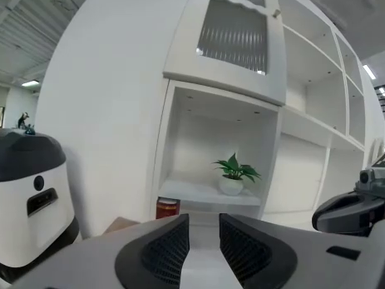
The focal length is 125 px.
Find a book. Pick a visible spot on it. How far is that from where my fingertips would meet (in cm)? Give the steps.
Where the fingertips would meet: pixel (213, 209), depth ≈ 11.0 cm
Book: pixel (167, 208), depth ≈ 25.3 cm
Forward = object depth − fingertip depth = 25.3 − 11.0 = 14.3 cm
Right of the fingertips ≈ -8.9 cm
Down from the fingertips ≈ 7.0 cm
Distance = √(forward² + right² + down²) = √(14.3² + (-8.9)² + 7.0²) = 18.2 cm
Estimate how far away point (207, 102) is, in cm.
32.1
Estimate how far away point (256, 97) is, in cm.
27.2
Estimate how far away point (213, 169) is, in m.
0.584
